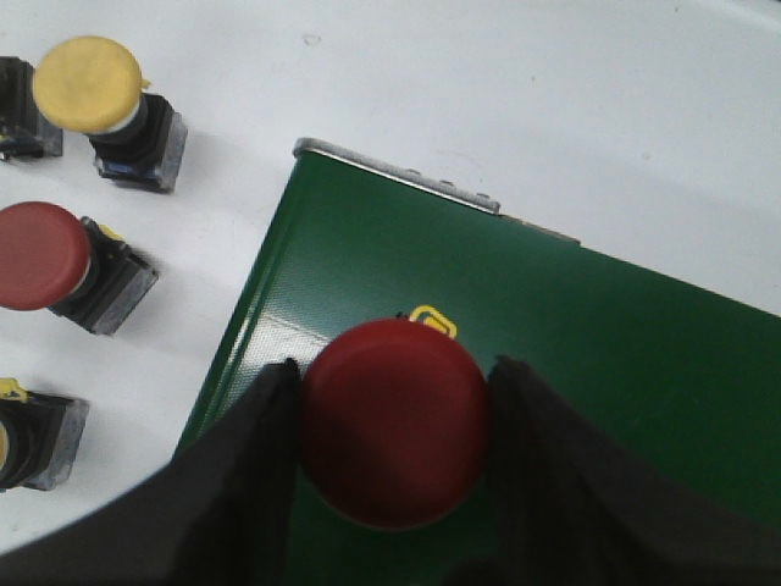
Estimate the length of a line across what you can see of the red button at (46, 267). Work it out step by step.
True size: about 3.5 cm
Edges: (46, 203), (46, 307)
Size in pixels = 307 - 203 = 104 px
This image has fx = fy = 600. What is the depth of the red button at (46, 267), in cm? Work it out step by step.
Distance from the camera = focal length * true size / size in pixels = 600 * 3.5 / 104 = 20.2 cm
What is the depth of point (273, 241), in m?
0.22
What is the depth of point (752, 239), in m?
0.30
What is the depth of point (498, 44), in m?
0.31
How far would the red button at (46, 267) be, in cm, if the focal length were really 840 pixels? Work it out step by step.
Distance from the camera = focal length * true size / size in pixels = 840 * 3.5 / 104 = 28.3 cm
